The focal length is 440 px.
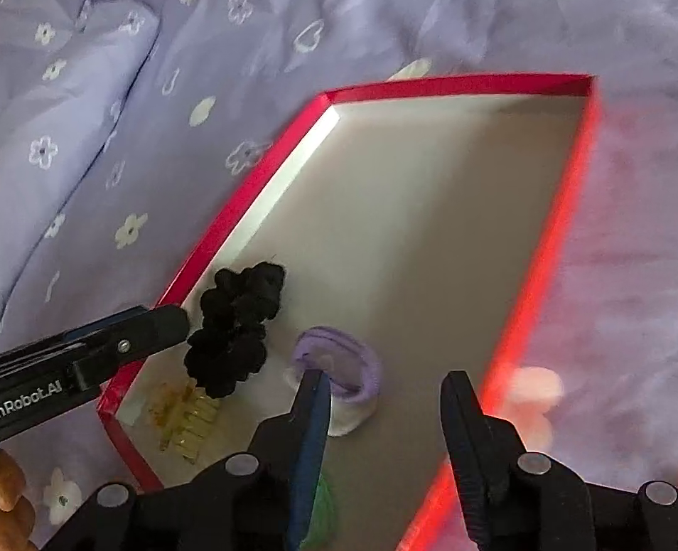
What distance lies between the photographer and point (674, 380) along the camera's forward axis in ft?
0.387

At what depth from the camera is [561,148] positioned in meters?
0.198

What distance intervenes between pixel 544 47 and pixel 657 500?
275mm

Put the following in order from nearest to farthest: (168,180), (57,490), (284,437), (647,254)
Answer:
(284,437)
(647,254)
(57,490)
(168,180)

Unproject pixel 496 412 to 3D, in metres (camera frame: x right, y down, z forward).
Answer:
(0.057, 0.051, 0.147)

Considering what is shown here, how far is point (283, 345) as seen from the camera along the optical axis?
22.6cm

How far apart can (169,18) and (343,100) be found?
0.441 m

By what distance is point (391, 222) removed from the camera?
23.6cm

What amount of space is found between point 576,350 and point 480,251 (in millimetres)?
67

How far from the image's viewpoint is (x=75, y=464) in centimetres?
24.2

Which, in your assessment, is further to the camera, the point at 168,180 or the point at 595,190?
the point at 168,180

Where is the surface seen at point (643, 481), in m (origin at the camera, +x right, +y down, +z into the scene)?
(0.098, 0.069, 0.106)

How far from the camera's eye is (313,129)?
32.1 cm

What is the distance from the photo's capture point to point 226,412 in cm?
21.5

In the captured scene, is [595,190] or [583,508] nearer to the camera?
[583,508]

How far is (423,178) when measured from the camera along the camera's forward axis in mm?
242

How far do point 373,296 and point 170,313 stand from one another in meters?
0.098

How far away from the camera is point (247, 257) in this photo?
0.287 m

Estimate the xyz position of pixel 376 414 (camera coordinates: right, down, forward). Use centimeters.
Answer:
(1.5, 5.8, 17.5)

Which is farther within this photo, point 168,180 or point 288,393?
point 168,180

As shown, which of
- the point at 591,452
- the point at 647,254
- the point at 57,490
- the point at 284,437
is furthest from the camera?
the point at 57,490

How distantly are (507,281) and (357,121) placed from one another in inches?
7.32

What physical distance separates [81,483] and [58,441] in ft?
0.183
